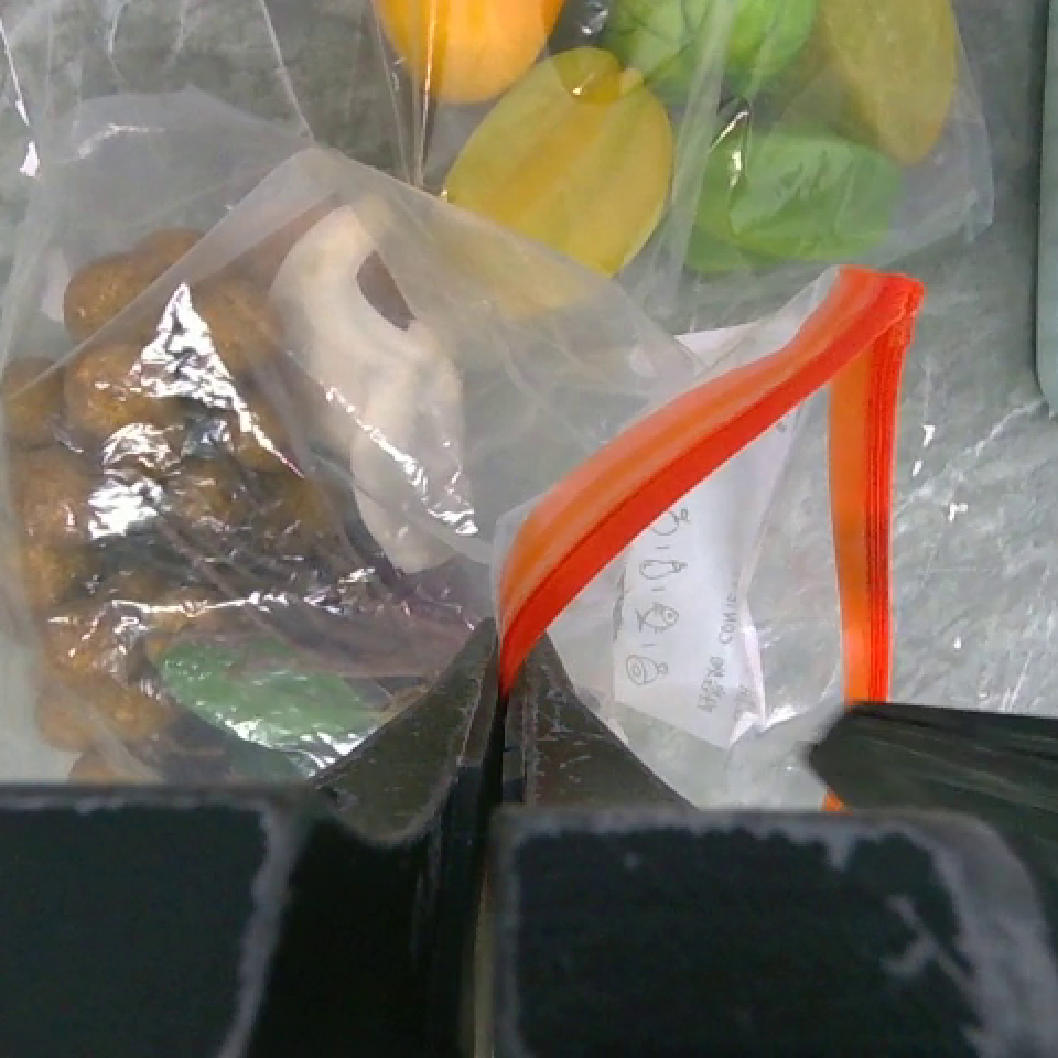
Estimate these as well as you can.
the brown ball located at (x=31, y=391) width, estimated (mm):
17
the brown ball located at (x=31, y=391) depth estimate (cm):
25
